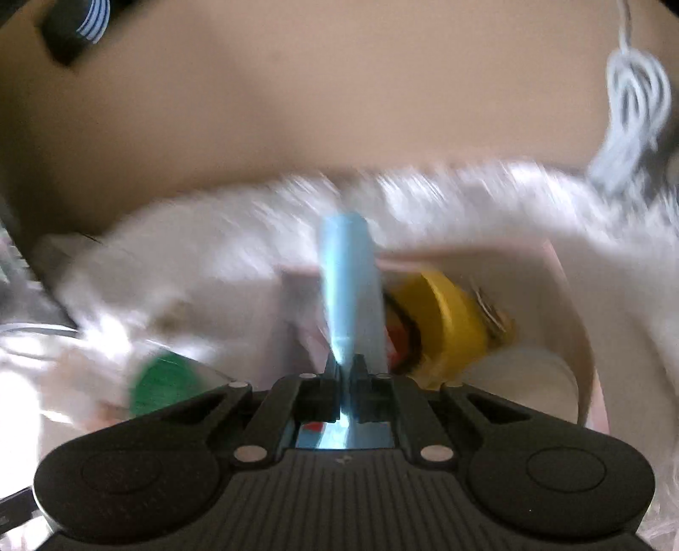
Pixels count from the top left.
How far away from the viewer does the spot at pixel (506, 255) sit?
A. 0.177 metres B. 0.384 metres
A. 0.177 metres
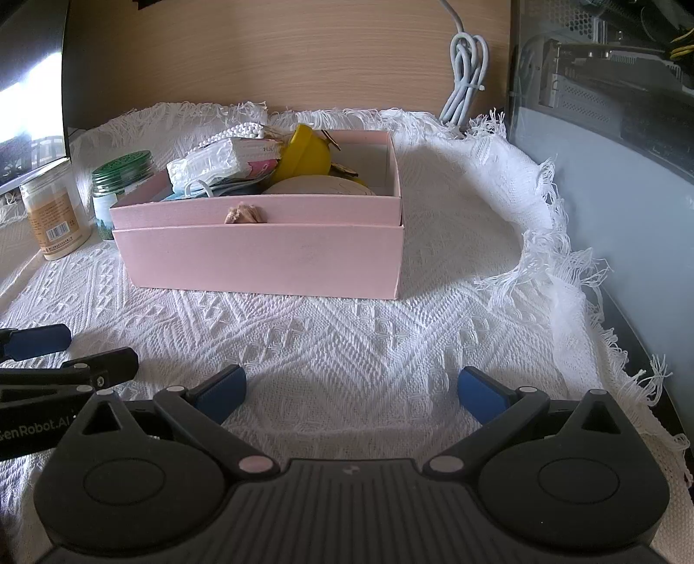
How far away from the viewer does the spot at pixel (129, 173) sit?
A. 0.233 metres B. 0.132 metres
A. 0.233 metres
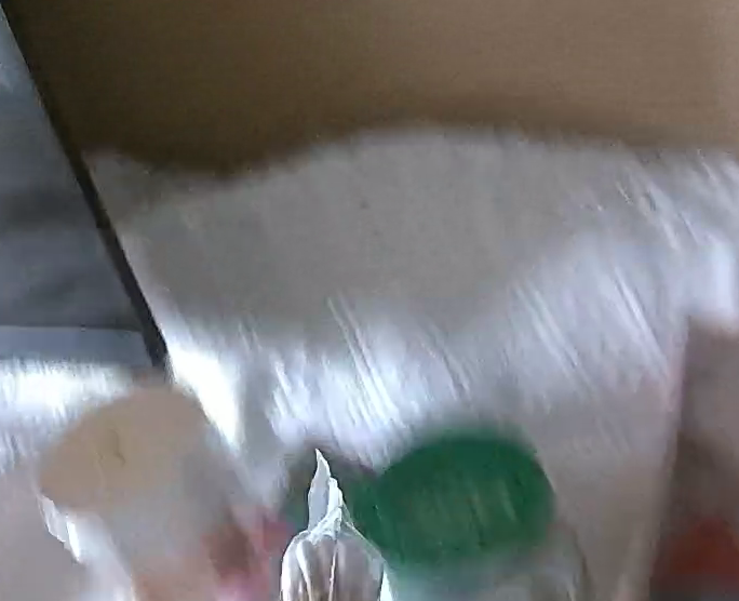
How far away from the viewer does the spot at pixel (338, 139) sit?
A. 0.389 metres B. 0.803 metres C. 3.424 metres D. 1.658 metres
A. 0.389 metres
